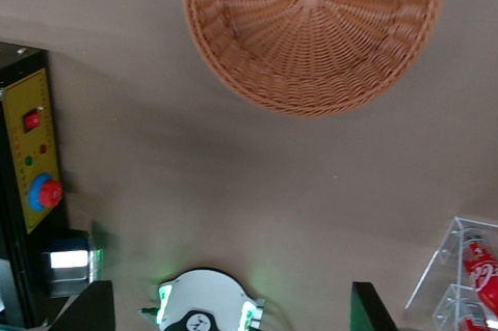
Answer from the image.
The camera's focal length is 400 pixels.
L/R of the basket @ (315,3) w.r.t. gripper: Right.
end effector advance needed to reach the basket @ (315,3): 37 centimetres.
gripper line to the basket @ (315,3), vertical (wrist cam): Up: 19 centimetres.
